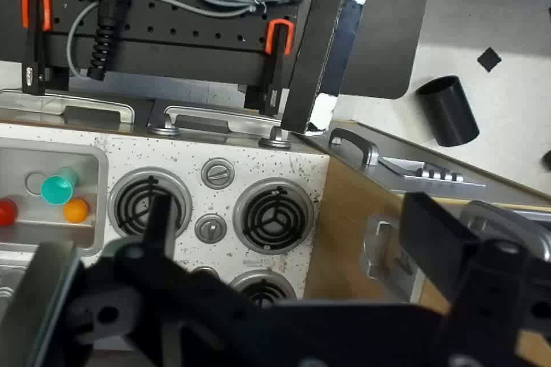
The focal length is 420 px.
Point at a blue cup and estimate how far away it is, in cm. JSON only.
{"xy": [59, 184], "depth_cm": 64.2}
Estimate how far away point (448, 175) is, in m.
0.604
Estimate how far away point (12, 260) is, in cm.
66.2
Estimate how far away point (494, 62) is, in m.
1.167
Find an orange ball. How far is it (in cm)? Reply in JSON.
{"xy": [77, 207], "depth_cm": 69.2}
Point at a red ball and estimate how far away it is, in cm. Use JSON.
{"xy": [1, 210], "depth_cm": 68.4}
